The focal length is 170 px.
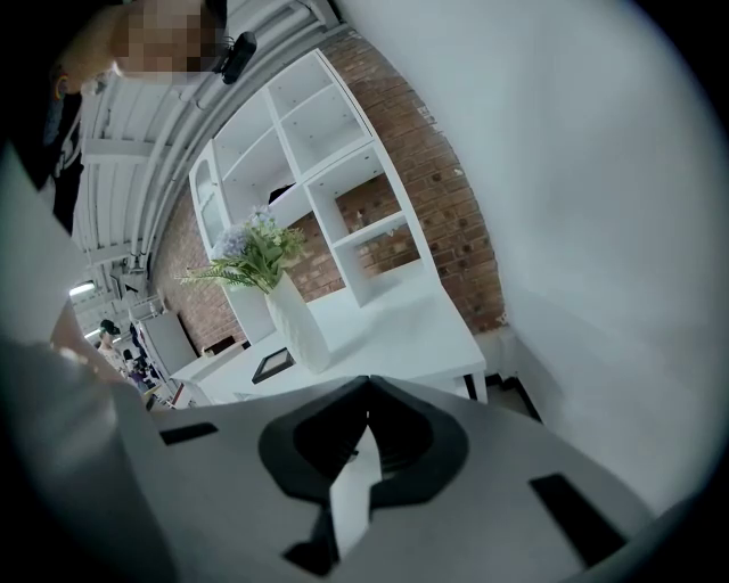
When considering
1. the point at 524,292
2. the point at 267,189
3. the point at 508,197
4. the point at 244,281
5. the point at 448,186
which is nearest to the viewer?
the point at 244,281

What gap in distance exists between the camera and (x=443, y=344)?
23.5 centimetres

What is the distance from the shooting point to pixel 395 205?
732mm

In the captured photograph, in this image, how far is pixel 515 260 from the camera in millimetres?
504

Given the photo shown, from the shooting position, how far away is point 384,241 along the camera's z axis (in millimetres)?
795

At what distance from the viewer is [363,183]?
2.407ft

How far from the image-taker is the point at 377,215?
767 millimetres

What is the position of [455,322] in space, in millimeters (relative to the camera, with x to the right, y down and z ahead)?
(151, 53, 274)

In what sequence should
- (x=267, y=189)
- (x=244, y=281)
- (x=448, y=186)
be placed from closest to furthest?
1. (x=244, y=281)
2. (x=448, y=186)
3. (x=267, y=189)

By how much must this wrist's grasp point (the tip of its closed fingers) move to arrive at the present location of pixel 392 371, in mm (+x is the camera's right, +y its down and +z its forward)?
(43, 60, 122)

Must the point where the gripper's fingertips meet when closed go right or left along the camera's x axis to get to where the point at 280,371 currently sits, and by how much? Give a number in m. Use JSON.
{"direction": "left", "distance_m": 0.202}

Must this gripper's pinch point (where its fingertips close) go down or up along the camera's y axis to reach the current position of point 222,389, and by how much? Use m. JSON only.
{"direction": "down", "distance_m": 0.241}

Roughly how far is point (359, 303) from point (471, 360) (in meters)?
0.44

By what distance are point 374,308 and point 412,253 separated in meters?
0.38

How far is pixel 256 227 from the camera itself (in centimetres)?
22.8

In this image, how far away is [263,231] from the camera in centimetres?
23.2

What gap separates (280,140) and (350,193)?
1.258ft

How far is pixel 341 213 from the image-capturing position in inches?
31.72

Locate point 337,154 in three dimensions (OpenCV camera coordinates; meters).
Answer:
(-0.094, -0.440, 0.459)

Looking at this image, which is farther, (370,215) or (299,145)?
(370,215)

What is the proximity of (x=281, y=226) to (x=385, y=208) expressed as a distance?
521 mm

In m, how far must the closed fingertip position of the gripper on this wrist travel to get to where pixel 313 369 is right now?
0.23

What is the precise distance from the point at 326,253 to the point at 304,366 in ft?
2.28

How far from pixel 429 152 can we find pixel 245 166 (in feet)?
2.79

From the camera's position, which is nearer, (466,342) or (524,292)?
(466,342)

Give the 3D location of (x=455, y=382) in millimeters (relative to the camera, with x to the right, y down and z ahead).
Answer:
(122, 125, 208)

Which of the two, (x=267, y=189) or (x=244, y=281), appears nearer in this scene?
(x=244, y=281)
